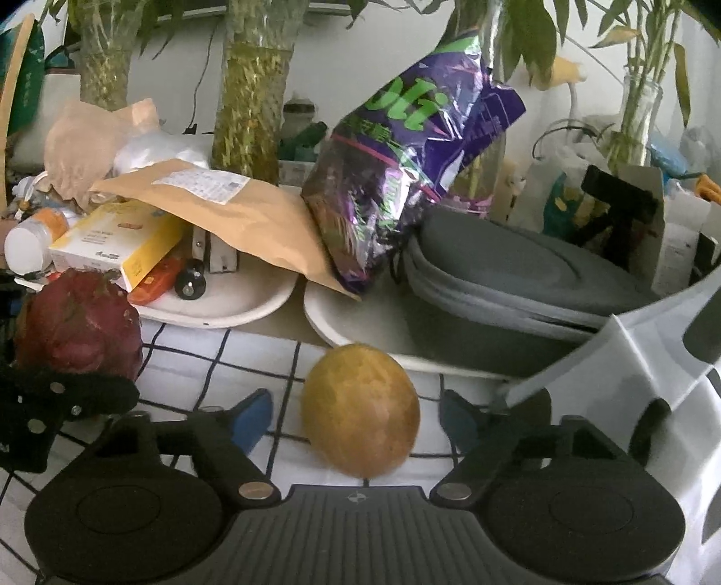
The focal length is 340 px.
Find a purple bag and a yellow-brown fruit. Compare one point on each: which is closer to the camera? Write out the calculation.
Purple bag: pixel (391, 159), depth: about 21.3 cm
Yellow-brown fruit: pixel (359, 405), depth: about 13.1 cm
Depths: 13.1 < 21.3
Closer to the camera: yellow-brown fruit
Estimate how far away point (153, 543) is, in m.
0.036
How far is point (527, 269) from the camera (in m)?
0.177
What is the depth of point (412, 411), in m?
0.140
